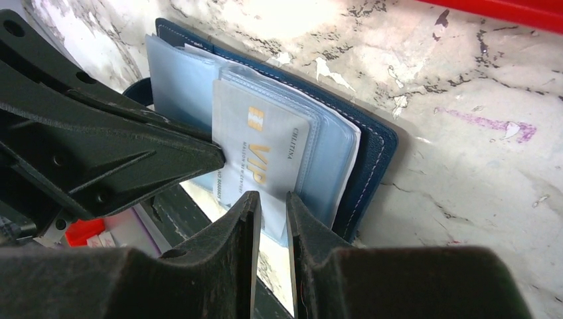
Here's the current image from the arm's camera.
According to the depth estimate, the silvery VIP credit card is 5.6 in from the camera.
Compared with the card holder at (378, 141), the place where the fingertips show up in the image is lower.
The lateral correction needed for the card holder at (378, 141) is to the right.
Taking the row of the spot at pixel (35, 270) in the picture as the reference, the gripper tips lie above it.
